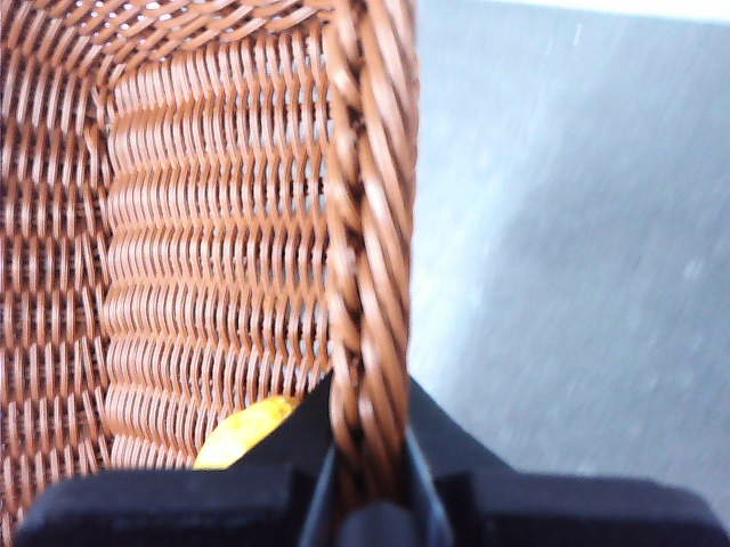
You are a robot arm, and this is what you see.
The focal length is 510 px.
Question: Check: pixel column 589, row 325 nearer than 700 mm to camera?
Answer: yep

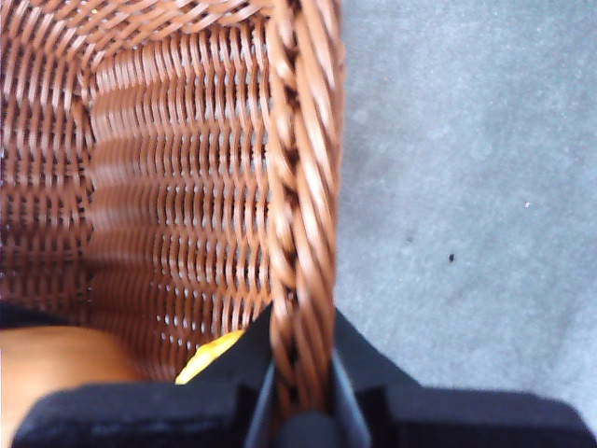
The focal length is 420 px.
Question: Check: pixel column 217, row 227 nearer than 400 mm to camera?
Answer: yep

